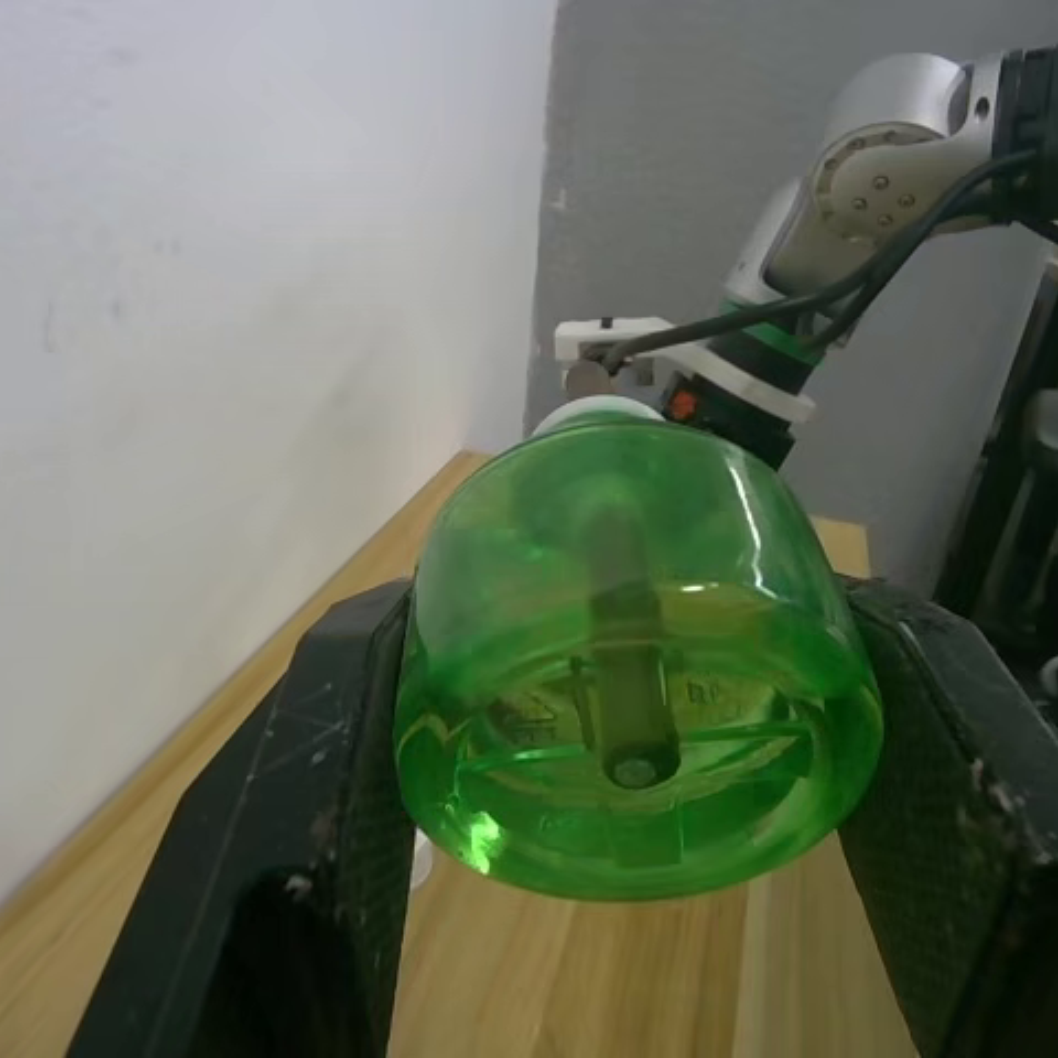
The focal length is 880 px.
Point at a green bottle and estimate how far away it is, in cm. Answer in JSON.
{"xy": [638, 715], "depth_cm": 7.3}
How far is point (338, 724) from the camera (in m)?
0.068
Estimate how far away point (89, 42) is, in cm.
27.0
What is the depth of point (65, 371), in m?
0.282
